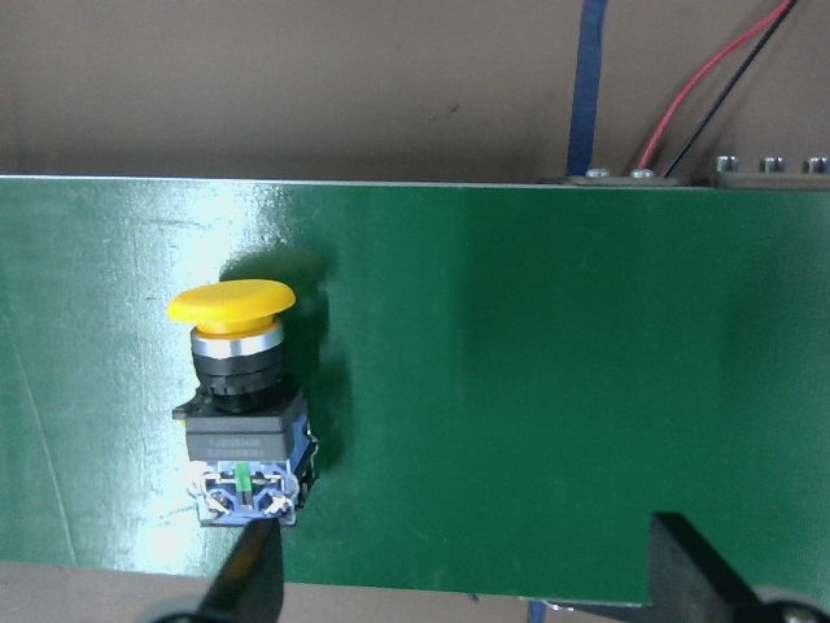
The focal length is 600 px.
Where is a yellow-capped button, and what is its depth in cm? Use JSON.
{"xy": [240, 305], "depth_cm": 18.5}
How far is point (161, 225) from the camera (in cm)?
20.8
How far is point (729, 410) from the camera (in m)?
0.20
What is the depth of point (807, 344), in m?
0.20
